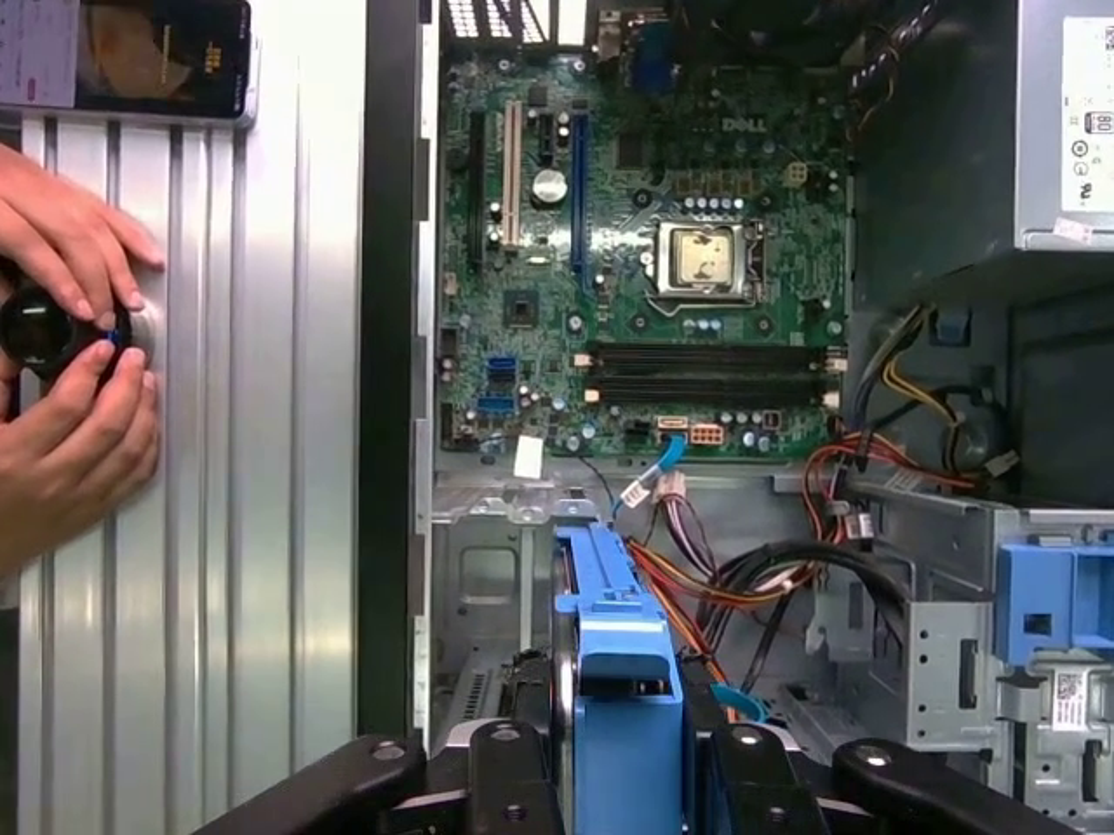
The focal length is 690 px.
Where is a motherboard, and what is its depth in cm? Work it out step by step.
Pixel: (662, 260)
Opposite edges: (639, 454), (648, 61)
Size in the image = sqrt((648 - 639)^2 + (454 - 61)^2) = 393 px
Real size ≈ 23.7 cm
Distance = focal length * real size / size in the image = 690 * 23.7 / 393 = 41.6 cm
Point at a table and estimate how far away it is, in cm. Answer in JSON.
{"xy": [263, 437], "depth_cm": 43.7}
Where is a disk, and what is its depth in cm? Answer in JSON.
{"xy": [617, 670], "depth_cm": 13.3}
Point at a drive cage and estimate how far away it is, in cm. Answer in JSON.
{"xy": [624, 705], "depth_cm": 13.0}
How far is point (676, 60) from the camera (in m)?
0.382
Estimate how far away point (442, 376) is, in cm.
41.8
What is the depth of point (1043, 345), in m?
0.400
